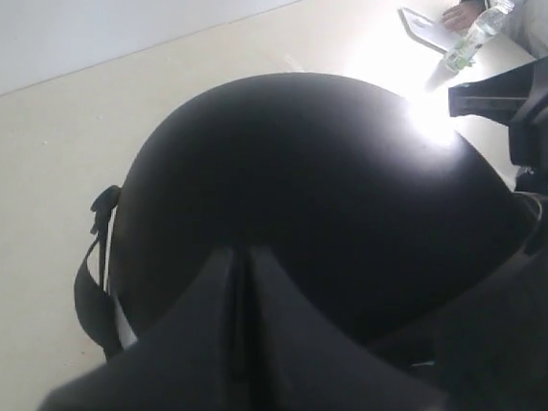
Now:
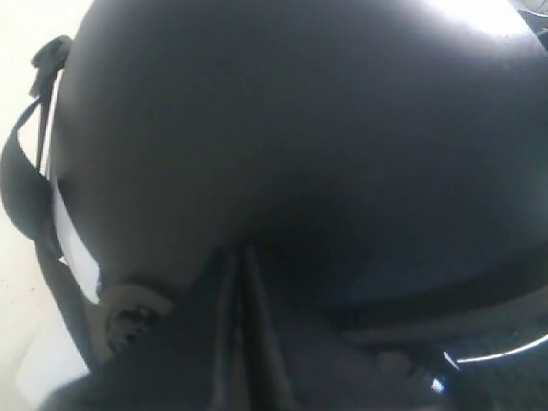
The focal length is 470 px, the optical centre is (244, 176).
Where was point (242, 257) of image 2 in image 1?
on the gripper
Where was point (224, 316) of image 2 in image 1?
on the gripper
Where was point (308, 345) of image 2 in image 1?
on the gripper
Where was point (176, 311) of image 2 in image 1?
on the gripper
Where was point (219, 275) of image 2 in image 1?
on the gripper
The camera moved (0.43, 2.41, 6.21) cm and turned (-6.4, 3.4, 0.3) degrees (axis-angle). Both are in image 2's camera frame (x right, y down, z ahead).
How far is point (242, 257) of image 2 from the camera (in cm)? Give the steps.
Match in image 1: it moves with the camera, so can't triangulate
Depth ≈ 11.1 cm
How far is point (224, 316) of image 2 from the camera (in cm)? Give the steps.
Match in image 1: it moves with the camera, so can't triangulate
Depth ≈ 8.2 cm
